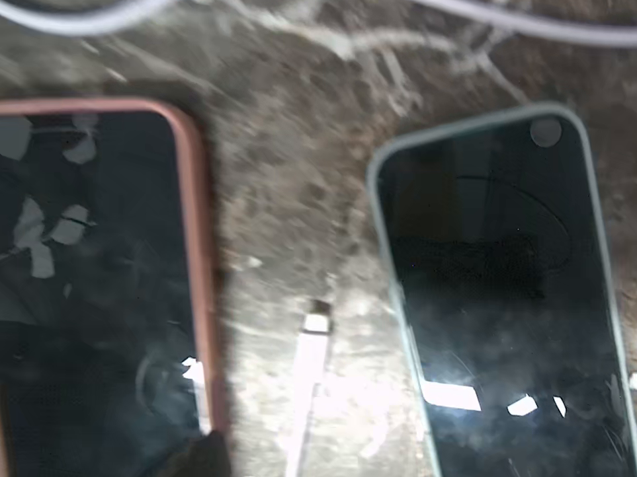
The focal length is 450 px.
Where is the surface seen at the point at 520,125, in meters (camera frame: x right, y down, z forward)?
(0.065, -0.034, 0.130)

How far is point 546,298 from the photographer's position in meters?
0.138

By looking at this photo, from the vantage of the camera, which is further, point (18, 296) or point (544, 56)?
point (18, 296)

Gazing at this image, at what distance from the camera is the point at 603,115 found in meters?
0.133

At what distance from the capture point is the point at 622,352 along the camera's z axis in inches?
5.32

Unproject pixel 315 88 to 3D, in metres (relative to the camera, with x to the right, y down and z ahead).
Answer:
(0.000, -0.047, 0.152)

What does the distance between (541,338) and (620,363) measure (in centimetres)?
2.9

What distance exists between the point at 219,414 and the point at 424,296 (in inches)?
3.25

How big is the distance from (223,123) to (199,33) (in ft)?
0.092

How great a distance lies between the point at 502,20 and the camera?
0.437 feet

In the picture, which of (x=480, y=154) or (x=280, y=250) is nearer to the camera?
(x=480, y=154)

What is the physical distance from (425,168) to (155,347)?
106 mm

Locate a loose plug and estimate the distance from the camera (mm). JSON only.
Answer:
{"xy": [313, 335], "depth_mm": 165}

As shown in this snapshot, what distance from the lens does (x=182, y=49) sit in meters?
0.159

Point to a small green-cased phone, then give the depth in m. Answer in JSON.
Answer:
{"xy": [507, 326], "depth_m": 0.143}

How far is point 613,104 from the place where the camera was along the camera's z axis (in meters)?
0.132

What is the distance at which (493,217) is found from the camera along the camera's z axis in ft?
0.452

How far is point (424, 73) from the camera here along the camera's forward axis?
0.143 metres

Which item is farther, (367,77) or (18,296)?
(18,296)
